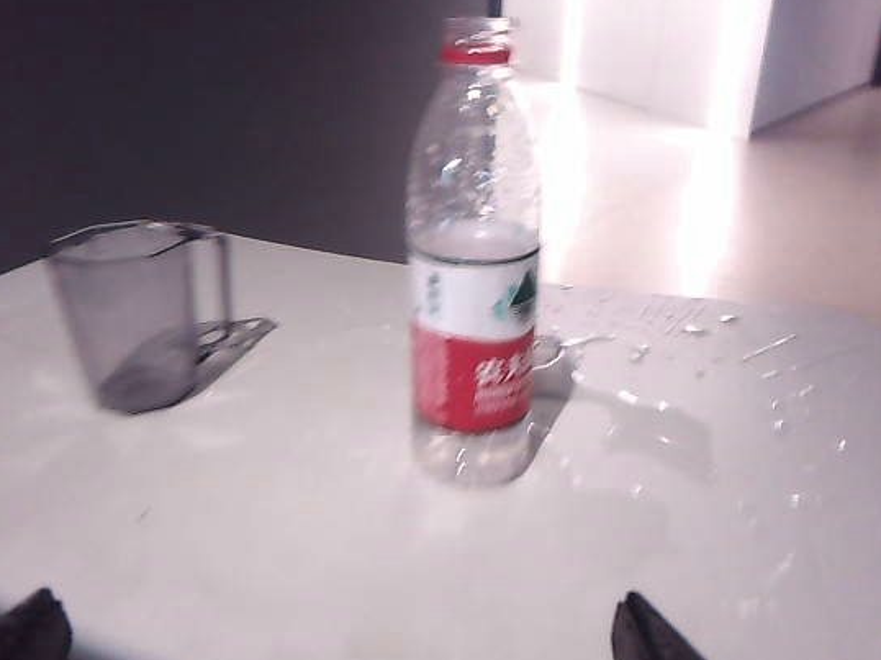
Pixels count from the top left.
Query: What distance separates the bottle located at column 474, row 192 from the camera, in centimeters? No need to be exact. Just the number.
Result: 33
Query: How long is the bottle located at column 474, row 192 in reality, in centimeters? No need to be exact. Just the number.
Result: 23
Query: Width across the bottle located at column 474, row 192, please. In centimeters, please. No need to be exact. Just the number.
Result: 6
